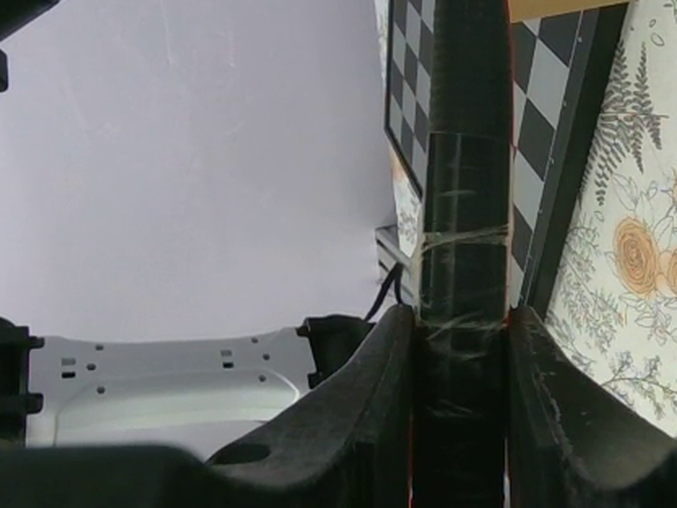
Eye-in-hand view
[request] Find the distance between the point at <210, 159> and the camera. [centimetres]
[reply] 84.9 centimeters
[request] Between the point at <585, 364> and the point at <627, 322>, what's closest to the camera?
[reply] the point at <627, 322>
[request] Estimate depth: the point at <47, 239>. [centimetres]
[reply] 83.8 centimeters
